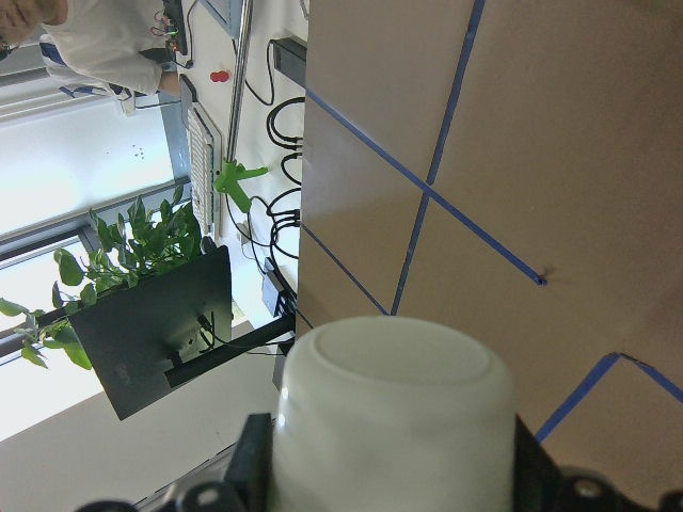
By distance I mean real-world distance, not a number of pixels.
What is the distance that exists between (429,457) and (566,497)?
0.097 ft

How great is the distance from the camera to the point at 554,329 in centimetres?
47.3

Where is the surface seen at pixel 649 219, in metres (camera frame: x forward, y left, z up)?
(0.358, -0.219, 0.025)

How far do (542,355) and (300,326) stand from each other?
621mm

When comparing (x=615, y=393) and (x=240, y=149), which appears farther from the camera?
(x=240, y=149)

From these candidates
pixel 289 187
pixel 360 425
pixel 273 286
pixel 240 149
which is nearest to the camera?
pixel 360 425

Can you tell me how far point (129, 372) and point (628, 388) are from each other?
38.48 inches

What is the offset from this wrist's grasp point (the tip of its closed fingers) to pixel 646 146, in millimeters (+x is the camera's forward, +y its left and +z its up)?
(181, -196, 134)

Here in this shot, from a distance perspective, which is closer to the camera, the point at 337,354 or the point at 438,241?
the point at 337,354

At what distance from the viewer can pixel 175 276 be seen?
0.96 metres

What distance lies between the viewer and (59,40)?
134.5 centimetres

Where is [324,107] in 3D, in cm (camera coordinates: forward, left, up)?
(64.2, 2.9, 19.0)

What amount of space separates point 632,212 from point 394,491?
13.27 inches

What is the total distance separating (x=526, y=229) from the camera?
0.45 metres

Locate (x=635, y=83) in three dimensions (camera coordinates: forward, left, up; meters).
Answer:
(0.330, -0.193, 0.114)

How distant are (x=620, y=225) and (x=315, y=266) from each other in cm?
54.9

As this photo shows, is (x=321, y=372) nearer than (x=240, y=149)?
Yes

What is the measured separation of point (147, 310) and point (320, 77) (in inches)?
23.73

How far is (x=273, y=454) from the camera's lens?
126 millimetres

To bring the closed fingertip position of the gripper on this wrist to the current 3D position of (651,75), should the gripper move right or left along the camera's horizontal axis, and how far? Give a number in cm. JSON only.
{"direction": "right", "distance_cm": 18.7}

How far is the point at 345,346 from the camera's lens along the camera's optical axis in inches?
5.13

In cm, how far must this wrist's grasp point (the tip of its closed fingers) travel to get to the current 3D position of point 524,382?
42.8

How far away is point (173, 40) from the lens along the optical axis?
3.723 feet

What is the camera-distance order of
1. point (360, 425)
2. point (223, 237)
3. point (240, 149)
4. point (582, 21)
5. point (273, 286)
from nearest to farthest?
point (360, 425) → point (582, 21) → point (240, 149) → point (273, 286) → point (223, 237)

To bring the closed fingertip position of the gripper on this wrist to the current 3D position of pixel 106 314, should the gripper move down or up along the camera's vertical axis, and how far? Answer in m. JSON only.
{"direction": "down", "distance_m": 0.052}

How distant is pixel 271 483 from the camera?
124mm

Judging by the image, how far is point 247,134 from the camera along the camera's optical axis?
1031 mm
